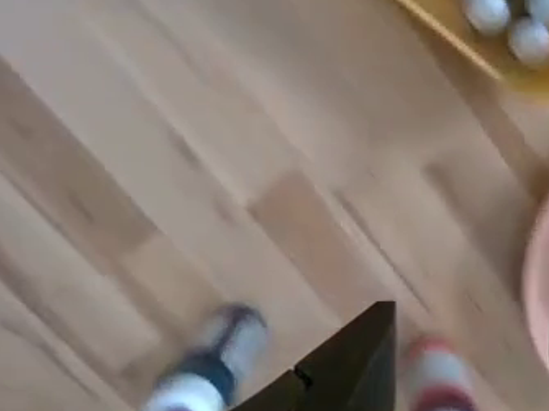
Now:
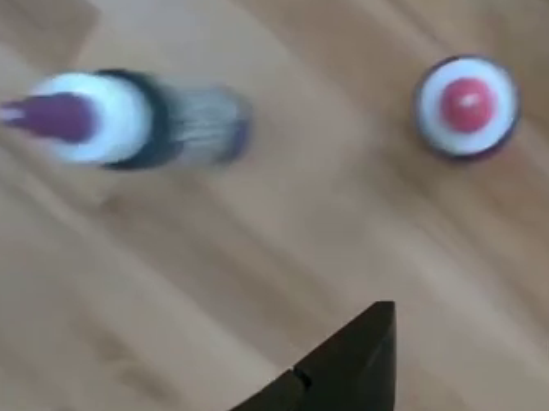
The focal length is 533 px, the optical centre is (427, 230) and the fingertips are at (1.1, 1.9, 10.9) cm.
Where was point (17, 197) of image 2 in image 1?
[44, 355]
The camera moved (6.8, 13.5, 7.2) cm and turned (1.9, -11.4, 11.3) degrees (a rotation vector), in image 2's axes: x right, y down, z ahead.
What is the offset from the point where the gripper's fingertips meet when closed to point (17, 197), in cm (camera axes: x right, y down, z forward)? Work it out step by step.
Match in image 1: (44, 355)
Lens distortion: small
Without the rotation = (44, 355) rotated by (-1.9, 11.4, -11.3) degrees = (212, 416)
Parallax in y = 416 - 197 = 219 px
Pixels from centre = 416 - 230 = 186 px
Depth = (focal length · move down - pixels from centre · move ahead) / parallax = (533 · 13.5 - 186 · 7.2) / 219 = (7195.5 - 1339.2) / 219 = 5856.3 / 219 = 26.7 cm
Right of the camera ≈ -20.9 cm
Down from the camera ≈ -1.7 cm
From the fingertips = (right, down, depth) - fingertips = (-20.9, -1.7, 26.7) - (1.1, 1.9, 10.9) = (-22.0, -3.6, 15.8) cm
Between the fingers? no
